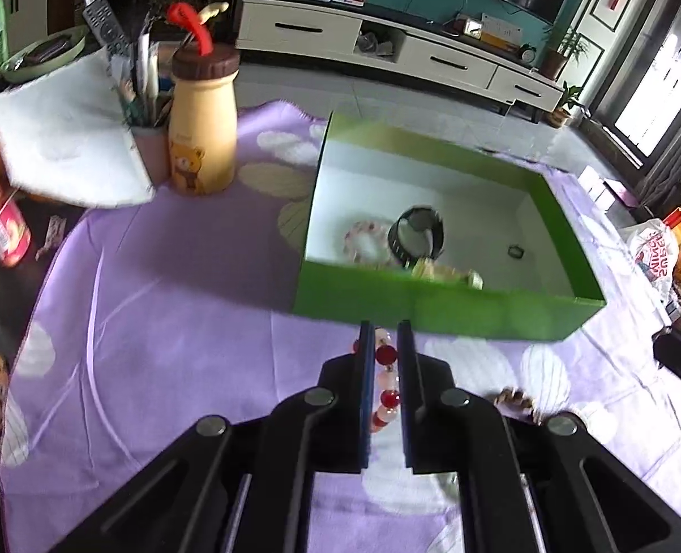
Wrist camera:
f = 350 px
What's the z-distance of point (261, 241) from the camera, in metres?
About 0.310 metres
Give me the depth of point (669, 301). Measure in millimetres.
About 856 millimetres
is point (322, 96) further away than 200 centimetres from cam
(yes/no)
No
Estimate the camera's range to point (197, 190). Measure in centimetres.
About 31.9 centimetres
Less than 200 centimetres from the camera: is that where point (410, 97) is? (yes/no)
Yes
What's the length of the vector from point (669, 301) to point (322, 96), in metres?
About 1.710 metres
